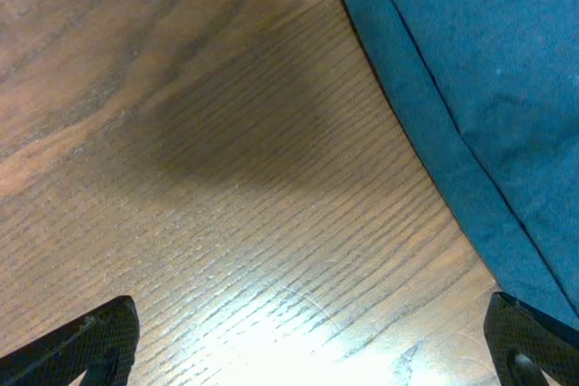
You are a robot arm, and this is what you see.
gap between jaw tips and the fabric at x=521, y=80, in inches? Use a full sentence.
The fabric at x=521, y=80 lies roughly 6.6 in from the fingertips.
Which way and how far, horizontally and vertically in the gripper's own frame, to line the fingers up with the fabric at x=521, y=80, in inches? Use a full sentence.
To line the gripper up with the fabric at x=521, y=80 in its own frame, it should move 4.3 in right and 2.0 in up.
